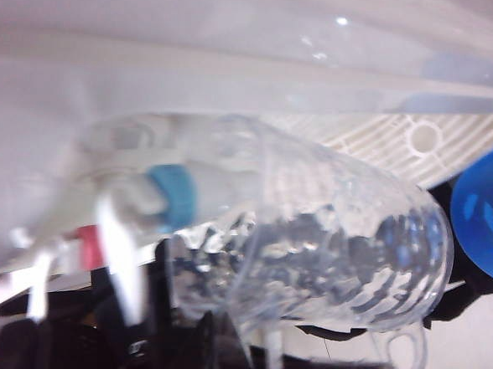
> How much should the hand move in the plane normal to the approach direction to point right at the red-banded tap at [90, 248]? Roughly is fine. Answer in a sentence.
Shift 8 centimetres left and 6 centimetres down.
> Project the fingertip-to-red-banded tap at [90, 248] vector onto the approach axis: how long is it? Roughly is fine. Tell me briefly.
Roughly 9 centimetres.
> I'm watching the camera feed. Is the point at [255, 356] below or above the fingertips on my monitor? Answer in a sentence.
The point at [255, 356] appears below the fingertips in the image.
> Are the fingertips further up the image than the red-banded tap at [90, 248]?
No.
